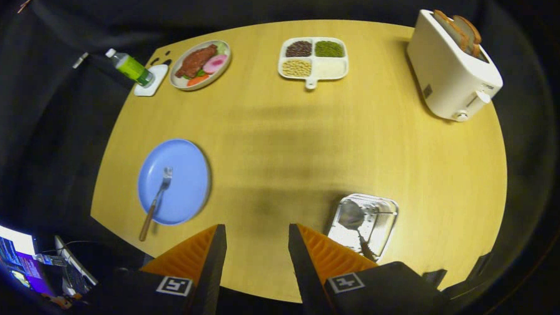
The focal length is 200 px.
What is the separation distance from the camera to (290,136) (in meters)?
0.387

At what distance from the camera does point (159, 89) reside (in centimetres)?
54.9

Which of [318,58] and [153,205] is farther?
[318,58]

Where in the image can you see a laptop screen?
(16,256)

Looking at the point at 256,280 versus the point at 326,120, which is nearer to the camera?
the point at 256,280

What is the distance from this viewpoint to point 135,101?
0.570 meters

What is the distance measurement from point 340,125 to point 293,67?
0.637 feet

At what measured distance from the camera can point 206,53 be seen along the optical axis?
1.687ft

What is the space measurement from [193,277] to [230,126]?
0.384 m

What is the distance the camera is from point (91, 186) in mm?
718

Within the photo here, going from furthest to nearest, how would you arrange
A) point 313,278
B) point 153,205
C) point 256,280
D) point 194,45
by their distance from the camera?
point 194,45 > point 153,205 > point 256,280 > point 313,278

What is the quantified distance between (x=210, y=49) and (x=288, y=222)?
577 millimetres

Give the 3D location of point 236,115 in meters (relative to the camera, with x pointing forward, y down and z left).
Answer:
(0.434, -0.105, 0.095)

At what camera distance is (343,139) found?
362 mm

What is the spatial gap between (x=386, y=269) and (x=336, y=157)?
0.290 m

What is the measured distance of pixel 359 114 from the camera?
1.215 ft

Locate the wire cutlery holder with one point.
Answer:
(364, 223)

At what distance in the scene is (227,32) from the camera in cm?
59.2

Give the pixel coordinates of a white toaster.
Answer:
[450, 71]

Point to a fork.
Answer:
(153, 206)

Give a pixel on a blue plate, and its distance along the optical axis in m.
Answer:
[184,168], 0.407 m

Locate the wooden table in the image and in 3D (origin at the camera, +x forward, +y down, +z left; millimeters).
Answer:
(290, 146), at (380, -22, -20)

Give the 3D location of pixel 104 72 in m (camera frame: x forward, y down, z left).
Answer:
(0.709, -0.519, 0.931)
